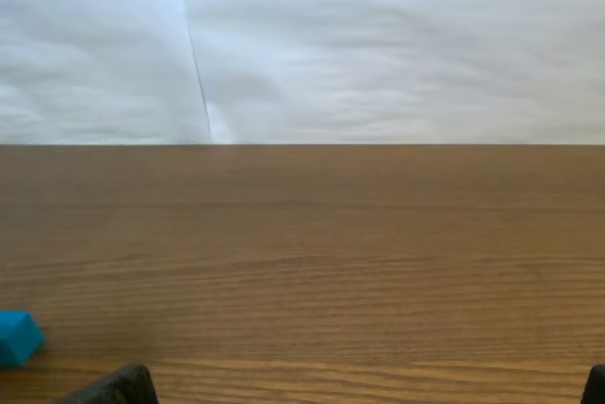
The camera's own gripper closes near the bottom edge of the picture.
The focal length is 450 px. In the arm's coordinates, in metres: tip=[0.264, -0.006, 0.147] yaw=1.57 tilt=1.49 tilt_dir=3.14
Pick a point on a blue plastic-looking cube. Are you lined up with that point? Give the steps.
Blue plastic-looking cube: at (7, 338)
Going straight down, the gripper lands: below the picture
Offset right in the picture ≈ -0.245 m
Offset up in the picture ≈ 0.143 m
Picture right, in the arm's axes = (cos(yaw), sin(yaw)) = (cos(1.57), sin(1.57)) = (0.001, 1.000)
Picture up, in the arm's axes = (-sin(yaw), cos(yaw)) = (-1.000, 0.001)
Move = offset right × picture right + offset up × picture up = -0.245 × (0.001, 1.000) + 0.143 × (-1.000, 0.001) = (-0.143, -0.245) m
New position = tip + move = (0.264, -0.006) + (-0.143, -0.245) = (0.121, -0.251) m
Distance to move = √((-0.143)² + (-0.245)²) = 0.284 m
Lined up (within 0.02 m)? 0.284 ≥ 0.02, so no
